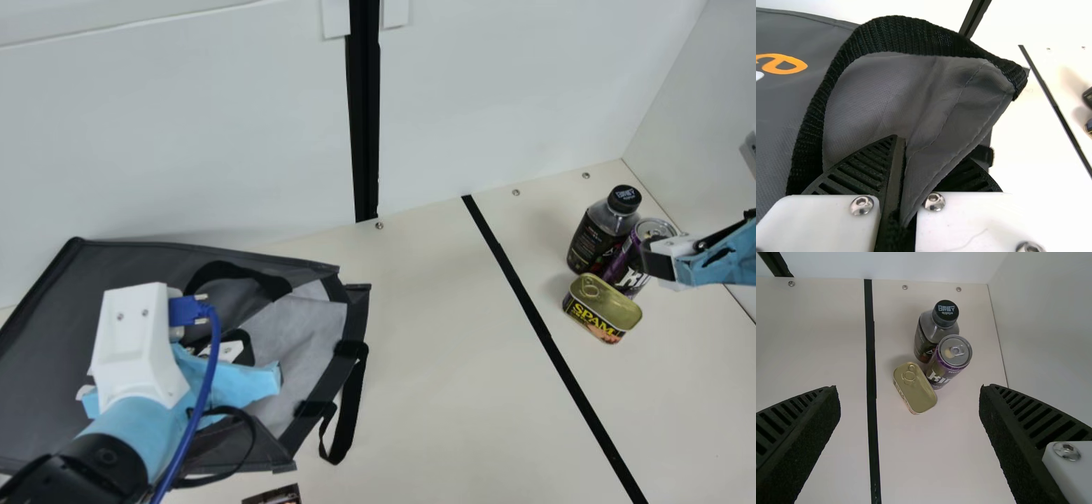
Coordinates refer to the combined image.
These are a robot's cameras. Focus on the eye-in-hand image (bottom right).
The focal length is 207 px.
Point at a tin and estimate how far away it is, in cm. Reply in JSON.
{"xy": [914, 388], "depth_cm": 39.6}
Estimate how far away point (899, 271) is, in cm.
48.3
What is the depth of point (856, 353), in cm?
44.4
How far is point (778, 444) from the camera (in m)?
0.066
